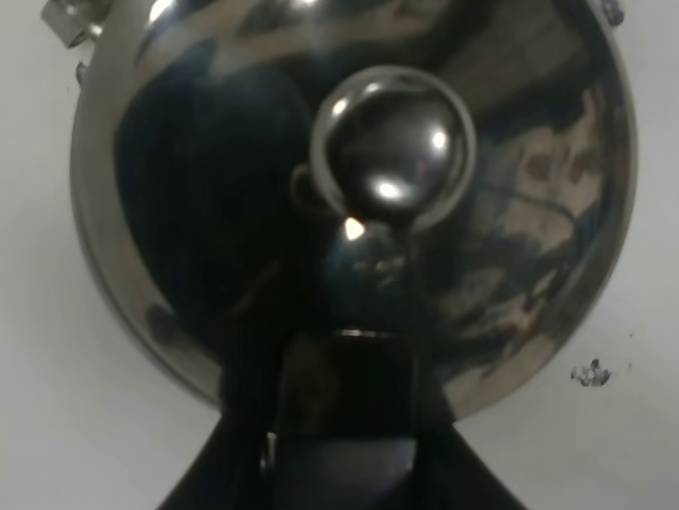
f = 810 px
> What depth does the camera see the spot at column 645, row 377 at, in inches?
Around 9 inches.
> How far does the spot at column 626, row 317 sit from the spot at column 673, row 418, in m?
Around 0.03 meters.
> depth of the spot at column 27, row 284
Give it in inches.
Around 12 inches.
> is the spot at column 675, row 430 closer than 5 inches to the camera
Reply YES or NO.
NO.
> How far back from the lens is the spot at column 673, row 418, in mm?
Around 220 millimeters.
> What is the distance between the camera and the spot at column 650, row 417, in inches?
Around 9 inches.
